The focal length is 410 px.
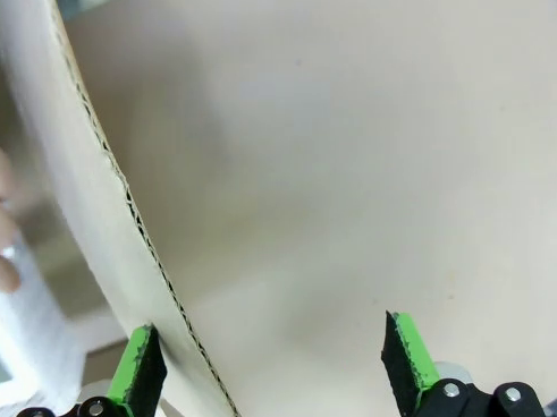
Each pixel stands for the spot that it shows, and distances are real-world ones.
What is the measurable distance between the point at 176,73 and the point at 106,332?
21.2 cm

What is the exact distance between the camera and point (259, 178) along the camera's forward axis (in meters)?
0.310

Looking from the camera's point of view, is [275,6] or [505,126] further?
[505,126]

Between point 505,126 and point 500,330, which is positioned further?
point 500,330

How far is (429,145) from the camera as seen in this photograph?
0.330 m

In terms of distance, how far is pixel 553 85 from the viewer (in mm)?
342

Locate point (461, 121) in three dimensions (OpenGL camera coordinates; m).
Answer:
(0.158, 0.077, -0.331)

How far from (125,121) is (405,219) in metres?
0.237

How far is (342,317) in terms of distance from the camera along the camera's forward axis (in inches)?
13.79

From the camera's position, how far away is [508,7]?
31.5cm

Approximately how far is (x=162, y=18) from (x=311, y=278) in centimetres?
23.4

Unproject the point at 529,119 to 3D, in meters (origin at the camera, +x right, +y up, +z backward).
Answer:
(0.243, 0.089, -0.344)

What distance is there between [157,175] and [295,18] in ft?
0.513

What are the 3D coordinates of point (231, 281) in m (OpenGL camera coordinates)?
(-0.037, -0.058, -0.325)

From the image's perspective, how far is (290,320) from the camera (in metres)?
0.342

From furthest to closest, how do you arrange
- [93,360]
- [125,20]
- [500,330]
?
[500,330], [93,360], [125,20]

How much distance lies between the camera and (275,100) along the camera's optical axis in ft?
0.983

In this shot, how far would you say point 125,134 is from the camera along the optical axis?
285 mm

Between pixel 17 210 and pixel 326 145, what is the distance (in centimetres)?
24.5

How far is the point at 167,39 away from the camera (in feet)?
0.905

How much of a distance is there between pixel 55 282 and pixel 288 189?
199 mm

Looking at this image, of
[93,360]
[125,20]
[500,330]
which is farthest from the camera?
[500,330]

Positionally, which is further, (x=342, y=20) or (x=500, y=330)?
(x=500, y=330)
